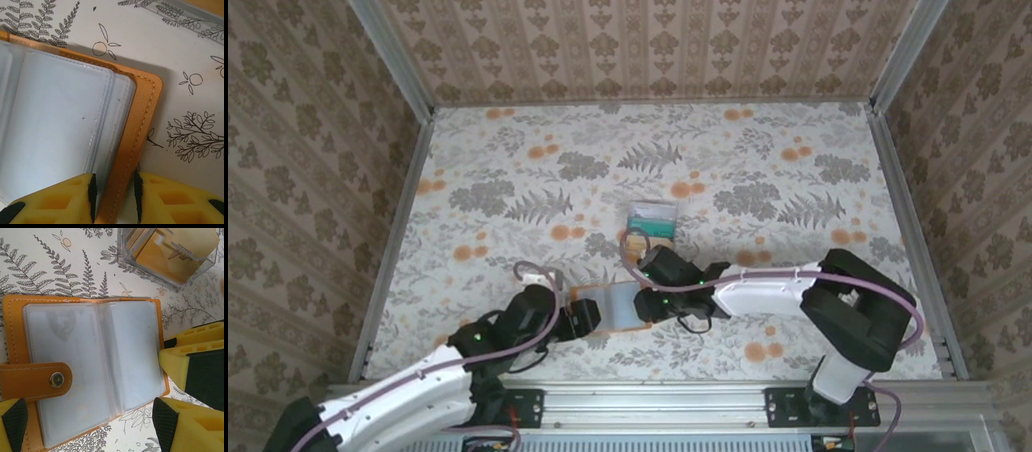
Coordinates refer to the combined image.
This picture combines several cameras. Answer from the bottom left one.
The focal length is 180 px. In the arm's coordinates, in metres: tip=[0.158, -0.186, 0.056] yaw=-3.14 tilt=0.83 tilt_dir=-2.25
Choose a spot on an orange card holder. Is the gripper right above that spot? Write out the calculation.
Orange card holder: at (85, 368)
Where the gripper would land: (60, 398)
Error right in the picture ≈ 0.020 m
Error up in the picture ≈ 0.020 m
Picture right, in the arm's axes = (cos(yaw), sin(yaw)) = (cos(-3.14), sin(-3.14)) = (-1.000, -0.002)
Picture up, in the arm's axes = (-sin(yaw), cos(yaw)) = (0.002, -1.000)
Move = error right * picture right + error up * picture up = 0.020 * (-1.000, -0.002) + 0.020 * (0.002, -1.000) = (-0.020, -0.020) m
New position = tip + move = (0.158, -0.186) + (-0.020, -0.020) = (0.138, -0.206) m
Distance to move = sqrt((-0.020)^2 + (-0.020)^2) = 0.028 m
Lined up (within 0.02 m)? 0.028 >= 0.02, so no
